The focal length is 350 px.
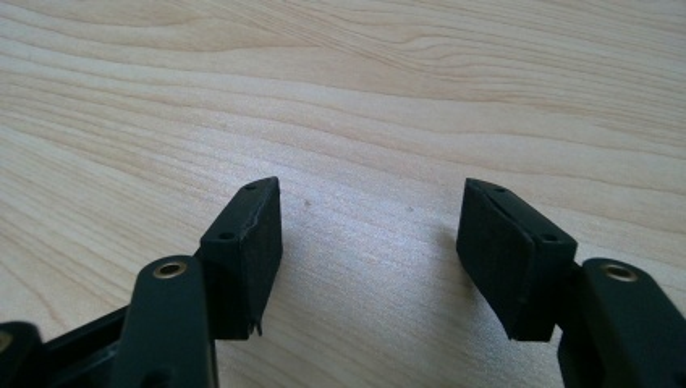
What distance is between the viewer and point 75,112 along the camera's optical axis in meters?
0.134

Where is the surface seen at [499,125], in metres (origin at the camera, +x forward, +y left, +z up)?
(0.131, -0.059, 0.026)

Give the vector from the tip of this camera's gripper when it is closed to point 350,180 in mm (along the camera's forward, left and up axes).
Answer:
(6, 6, 11)

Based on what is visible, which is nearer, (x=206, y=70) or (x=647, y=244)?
(x=647, y=244)

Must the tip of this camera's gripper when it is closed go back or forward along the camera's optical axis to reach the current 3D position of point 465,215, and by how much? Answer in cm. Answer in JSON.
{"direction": "back", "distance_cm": 2.3}

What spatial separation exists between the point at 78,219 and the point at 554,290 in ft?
0.437

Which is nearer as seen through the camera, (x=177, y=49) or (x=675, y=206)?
(x=675, y=206)

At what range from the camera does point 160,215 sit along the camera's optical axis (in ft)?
0.368

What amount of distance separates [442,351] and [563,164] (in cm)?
7.9

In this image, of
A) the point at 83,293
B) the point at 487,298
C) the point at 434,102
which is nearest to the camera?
the point at 487,298

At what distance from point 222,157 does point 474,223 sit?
0.282ft

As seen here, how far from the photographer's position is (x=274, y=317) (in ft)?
0.318

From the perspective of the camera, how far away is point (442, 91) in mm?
140

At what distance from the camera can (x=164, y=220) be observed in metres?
0.111

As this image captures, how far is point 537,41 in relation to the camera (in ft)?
0.509

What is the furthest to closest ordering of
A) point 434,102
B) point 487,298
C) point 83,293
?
point 434,102 → point 83,293 → point 487,298

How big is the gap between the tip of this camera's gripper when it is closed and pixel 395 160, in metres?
0.023

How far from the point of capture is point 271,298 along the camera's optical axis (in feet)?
0.331

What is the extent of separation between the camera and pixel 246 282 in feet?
0.218

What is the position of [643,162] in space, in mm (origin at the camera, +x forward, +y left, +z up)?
(123, -106, 11)

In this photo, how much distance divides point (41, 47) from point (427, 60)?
0.549 feet

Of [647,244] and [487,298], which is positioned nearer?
[487,298]

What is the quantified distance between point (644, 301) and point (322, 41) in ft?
0.465

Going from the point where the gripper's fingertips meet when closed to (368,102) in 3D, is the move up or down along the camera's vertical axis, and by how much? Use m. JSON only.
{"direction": "up", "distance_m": 0.042}

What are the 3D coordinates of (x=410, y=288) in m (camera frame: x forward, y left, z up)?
(0.101, -0.019, -0.027)

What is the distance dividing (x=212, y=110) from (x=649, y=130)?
0.165 meters

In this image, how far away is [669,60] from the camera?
0.149 meters
